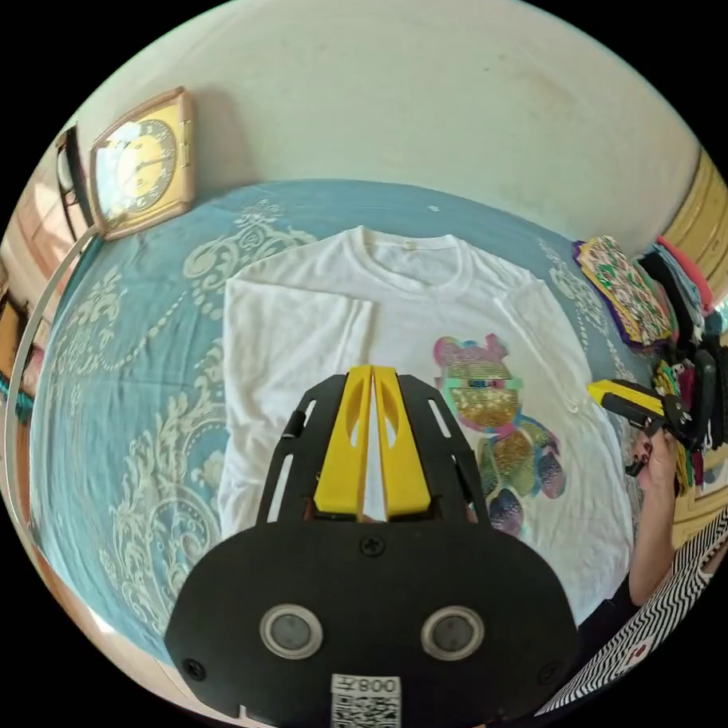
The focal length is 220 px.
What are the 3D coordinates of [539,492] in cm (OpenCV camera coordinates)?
(24.8, 17.9, 22.4)

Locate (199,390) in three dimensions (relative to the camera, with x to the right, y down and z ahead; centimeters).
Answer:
(-22.3, 3.3, 25.5)

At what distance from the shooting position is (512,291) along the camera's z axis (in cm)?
41.6

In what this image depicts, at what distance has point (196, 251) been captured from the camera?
37.6 centimetres

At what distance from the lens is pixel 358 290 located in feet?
1.150

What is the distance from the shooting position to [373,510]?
0.208 m

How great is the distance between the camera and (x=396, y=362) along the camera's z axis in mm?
298

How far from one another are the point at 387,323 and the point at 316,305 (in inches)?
4.28

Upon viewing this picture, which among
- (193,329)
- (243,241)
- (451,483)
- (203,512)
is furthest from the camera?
(243,241)

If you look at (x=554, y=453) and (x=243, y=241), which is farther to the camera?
(x=243, y=241)

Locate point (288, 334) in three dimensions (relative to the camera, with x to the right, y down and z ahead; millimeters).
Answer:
(-103, -42, 297)

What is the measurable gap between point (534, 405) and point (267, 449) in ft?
1.261

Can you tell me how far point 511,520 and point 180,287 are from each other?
657 millimetres

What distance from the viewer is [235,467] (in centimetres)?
20.4

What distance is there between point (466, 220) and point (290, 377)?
2.055 feet

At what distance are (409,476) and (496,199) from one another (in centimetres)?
98.8

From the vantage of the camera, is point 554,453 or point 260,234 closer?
point 554,453

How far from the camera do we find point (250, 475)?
0.204 m

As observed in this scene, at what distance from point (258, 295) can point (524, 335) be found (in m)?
0.475

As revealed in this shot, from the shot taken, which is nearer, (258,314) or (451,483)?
(451,483)

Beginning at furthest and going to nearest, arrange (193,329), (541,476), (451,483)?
(193,329)
(541,476)
(451,483)

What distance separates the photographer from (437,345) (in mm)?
321

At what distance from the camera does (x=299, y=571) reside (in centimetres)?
3.8
